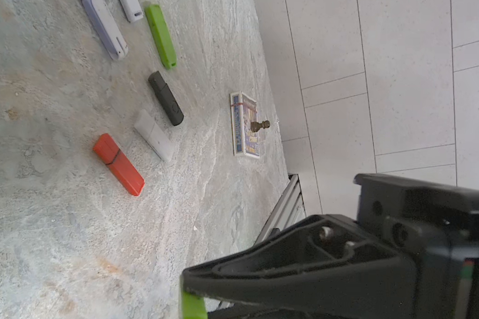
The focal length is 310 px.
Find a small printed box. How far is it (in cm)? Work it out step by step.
Location: (242, 105)
Edge pixels: (242, 92), (247, 155)
Apparent size = √((247 - 242)² + (155 - 92)²) = 63 px
Real size ≈ 8.6 cm
Distance = focal length × real size / apparent size = 310 × 8.6 / 63 = 42.3 cm
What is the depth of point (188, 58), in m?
0.359
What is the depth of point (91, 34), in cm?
24.2
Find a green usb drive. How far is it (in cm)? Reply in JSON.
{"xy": [154, 11], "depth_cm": 29.9}
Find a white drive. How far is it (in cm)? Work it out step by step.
Location: (147, 128)
Edge pixels: (137, 116), (171, 155)
Apparent size = √((171 - 137)² + (155 - 116)²) = 52 px
Real size ≈ 5.1 cm
Distance = focal length × real size / apparent size = 310 × 5.1 / 52 = 30.4 cm
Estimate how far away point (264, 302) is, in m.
0.121
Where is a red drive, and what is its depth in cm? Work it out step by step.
Location: (108, 149)
Edge pixels: (98, 138), (141, 190)
Apparent size = √((141 - 98)² + (190 - 138)²) = 67 px
Real size ≈ 5.4 cm
Distance = focal length × real size / apparent size = 310 × 5.4 / 67 = 25.0 cm
